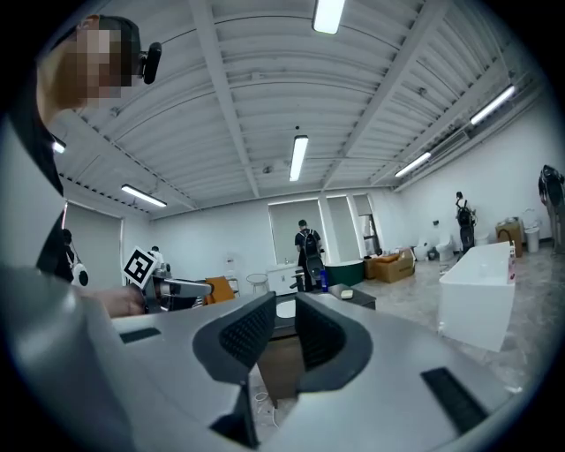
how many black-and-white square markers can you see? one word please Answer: one
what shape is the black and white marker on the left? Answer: it's a square, tilted so it looks a bit like a diamond.
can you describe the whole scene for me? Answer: it's a wide fisheye view of a big white room with a beamed ceiling and strip lights, seen past the dark-padded jaws of a gripper. a person wearing a headset is close by on the left, and more people in dark clothes are standing further back. there are also cardboard boxes and a white bin-like container on the grey floor.
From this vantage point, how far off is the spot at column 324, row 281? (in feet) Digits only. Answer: 3.5
